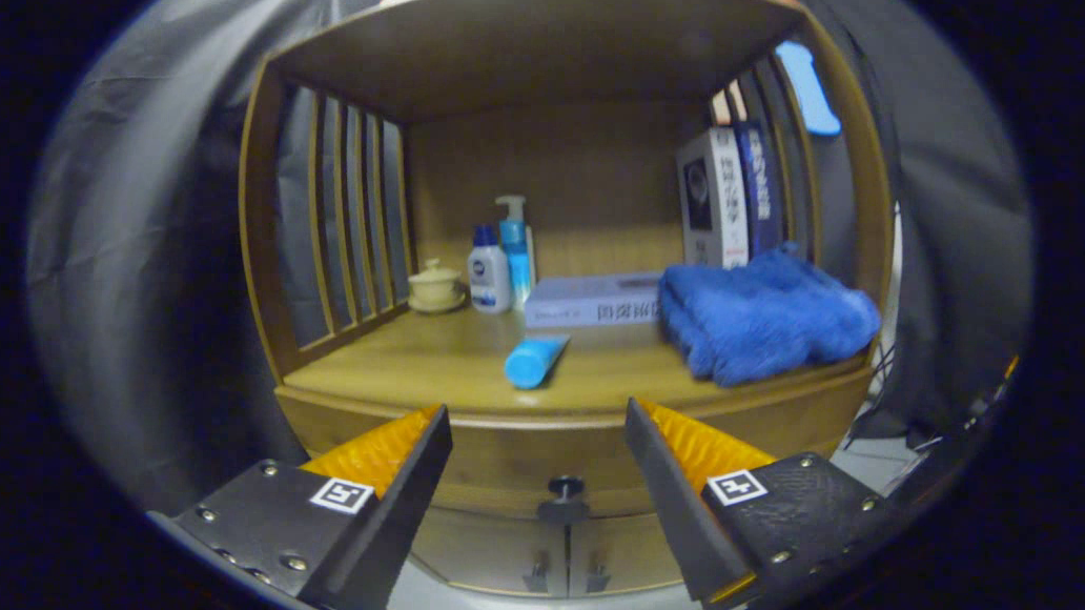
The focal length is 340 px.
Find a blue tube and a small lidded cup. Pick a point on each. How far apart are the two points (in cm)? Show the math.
Blue tube: pixel (536, 361), depth ≈ 23.5 cm
Small lidded cup: pixel (435, 286), depth ≈ 46.6 cm
Difference across the image ≈ 15.3 cm
Depth difference = 46.6 − 23.5 = 23.1 cm
Distance = √(difference across the image² + depth difference²) = √(15.3² + 23.1²) = 27.7 cm
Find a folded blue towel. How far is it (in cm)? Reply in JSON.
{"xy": [764, 312], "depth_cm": 20.0}
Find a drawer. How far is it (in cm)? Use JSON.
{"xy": [531, 460], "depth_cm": 20.2}
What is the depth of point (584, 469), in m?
0.200
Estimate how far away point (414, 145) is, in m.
0.529
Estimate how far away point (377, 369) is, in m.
0.285
